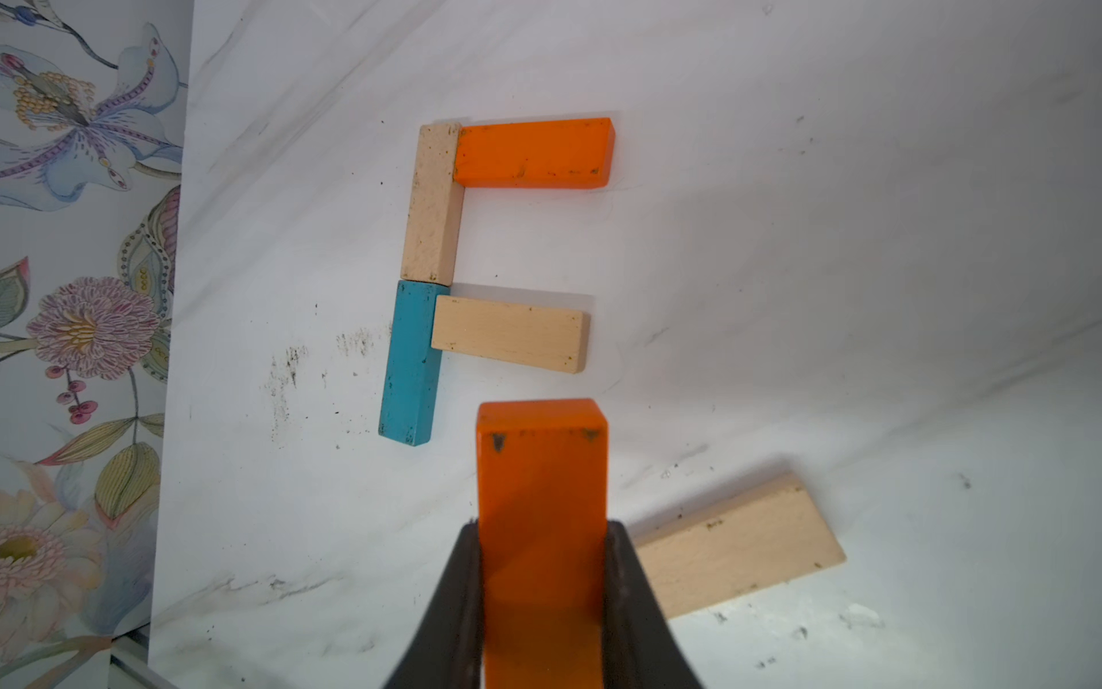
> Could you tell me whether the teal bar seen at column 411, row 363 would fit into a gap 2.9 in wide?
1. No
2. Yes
2. Yes
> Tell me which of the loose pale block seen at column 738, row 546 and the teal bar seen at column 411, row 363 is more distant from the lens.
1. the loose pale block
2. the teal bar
2. the teal bar
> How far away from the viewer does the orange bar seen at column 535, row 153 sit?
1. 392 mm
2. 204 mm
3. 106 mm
2. 204 mm
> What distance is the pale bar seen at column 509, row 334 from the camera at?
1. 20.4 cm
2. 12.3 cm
1. 20.4 cm
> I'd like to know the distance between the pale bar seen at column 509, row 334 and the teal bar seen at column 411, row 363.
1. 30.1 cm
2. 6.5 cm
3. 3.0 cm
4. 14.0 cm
2. 6.5 cm
